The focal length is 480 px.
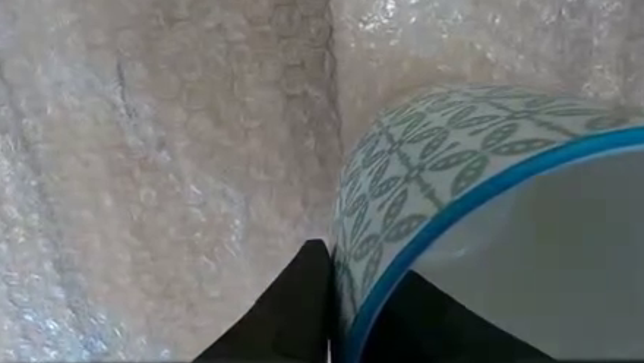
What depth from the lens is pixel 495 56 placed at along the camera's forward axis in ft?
0.526

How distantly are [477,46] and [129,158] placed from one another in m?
0.127

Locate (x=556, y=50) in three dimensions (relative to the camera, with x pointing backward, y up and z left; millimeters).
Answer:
(-160, 43, -78)

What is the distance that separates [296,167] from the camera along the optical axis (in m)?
0.171

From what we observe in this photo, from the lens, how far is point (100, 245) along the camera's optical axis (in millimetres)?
180

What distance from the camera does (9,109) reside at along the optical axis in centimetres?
16.3

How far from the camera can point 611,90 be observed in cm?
16.5

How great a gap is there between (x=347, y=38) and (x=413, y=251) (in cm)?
10.7

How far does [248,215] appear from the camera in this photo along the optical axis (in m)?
0.177

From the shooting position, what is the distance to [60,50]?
0.157m

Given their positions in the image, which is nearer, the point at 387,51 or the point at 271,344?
the point at 271,344

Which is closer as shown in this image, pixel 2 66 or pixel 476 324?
pixel 476 324

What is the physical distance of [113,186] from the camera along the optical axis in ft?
0.565

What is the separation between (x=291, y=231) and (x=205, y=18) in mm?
81

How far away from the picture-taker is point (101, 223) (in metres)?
0.177

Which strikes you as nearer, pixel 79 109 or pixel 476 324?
pixel 476 324

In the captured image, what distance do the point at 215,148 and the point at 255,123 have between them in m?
0.017

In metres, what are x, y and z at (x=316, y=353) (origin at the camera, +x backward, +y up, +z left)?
(-0.061, -0.022, 0.001)

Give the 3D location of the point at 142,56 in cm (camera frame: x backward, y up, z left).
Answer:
(-15.8, 4.2, 6.1)

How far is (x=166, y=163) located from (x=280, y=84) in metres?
0.051

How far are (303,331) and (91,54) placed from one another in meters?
0.136
